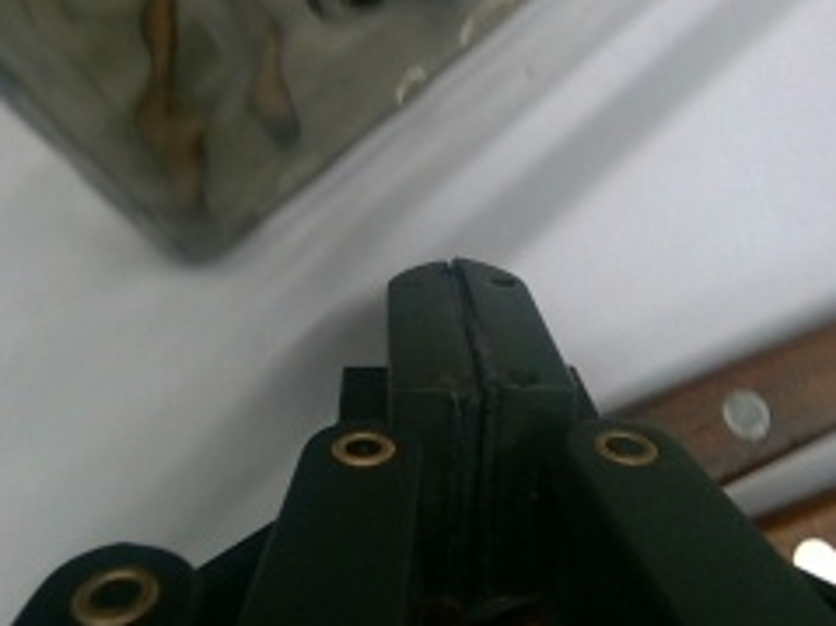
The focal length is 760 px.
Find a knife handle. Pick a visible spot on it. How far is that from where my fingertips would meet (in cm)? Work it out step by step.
Where the fingertips would meet: at (445, 326), depth ~ 11.4 cm
Knife handle: at (785, 393), depth ~ 10.8 cm
Forward = object depth - fingertip depth = 10.8 - 11.4 = -0.6 cm
Right of the fingertips ~ 4.8 cm
Down from the fingertips ~ 0.9 cm
Straight-line distance = sqrt(forward**2 + right**2 + down**2) = sqrt((-0.6)**2 + 4.8**2 + 0.9**2) = 4.9 cm
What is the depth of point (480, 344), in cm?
8.3
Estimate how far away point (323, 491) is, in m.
0.064
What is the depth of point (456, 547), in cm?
7.9
